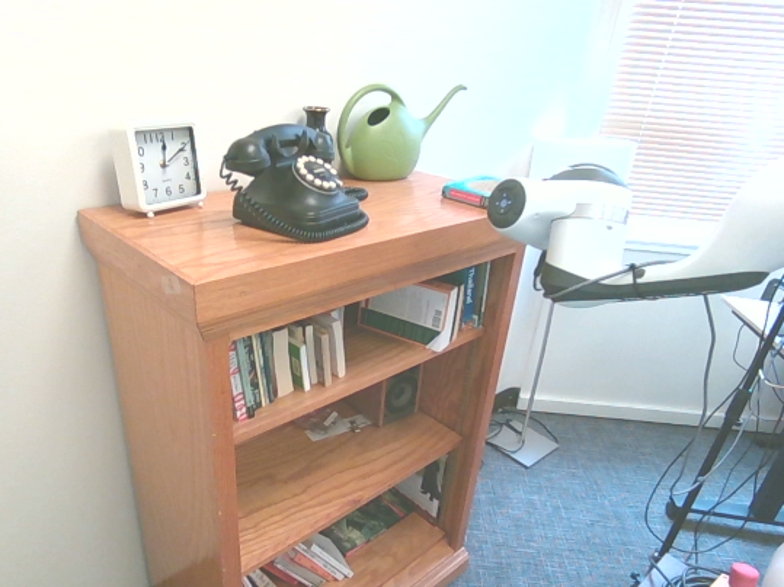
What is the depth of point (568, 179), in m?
0.77
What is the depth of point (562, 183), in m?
0.77
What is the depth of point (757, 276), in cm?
62.5
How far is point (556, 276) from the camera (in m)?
0.77
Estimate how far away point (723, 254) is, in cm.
62.9
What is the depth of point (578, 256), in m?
0.75
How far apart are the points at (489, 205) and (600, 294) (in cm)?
19.3
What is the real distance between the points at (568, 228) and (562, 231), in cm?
0.9
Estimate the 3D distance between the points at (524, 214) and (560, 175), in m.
0.08
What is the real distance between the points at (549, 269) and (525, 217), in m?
0.08
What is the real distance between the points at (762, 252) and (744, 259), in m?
0.02
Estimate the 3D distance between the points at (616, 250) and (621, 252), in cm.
1.4
